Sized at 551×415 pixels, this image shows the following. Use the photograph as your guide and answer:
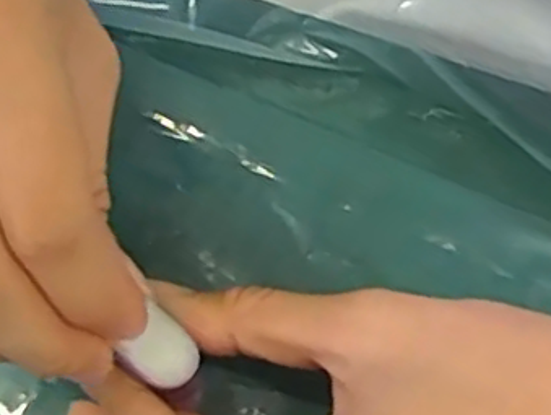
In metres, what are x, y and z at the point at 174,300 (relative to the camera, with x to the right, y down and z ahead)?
(-0.025, 0.023, 0.226)

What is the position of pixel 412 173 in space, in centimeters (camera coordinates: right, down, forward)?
(4.1, -1.0, 28.3)

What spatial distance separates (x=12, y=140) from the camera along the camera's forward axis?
168 mm

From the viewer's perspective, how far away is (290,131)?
28.7 cm

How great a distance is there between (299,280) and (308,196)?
2.6 cm

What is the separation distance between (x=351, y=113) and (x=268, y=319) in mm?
93

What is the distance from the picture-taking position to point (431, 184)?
0.282 m

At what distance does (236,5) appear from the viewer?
25.2 cm

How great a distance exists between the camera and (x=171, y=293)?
22.7cm

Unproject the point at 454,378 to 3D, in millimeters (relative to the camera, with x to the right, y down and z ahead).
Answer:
(38, 36, 195)

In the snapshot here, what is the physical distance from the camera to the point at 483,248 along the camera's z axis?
275 millimetres

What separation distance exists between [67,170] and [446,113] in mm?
135

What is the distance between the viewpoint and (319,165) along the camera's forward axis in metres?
0.286

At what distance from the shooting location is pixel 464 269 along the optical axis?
27.5 centimetres

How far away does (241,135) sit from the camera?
11.26 inches

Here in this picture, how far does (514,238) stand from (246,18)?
10.0cm
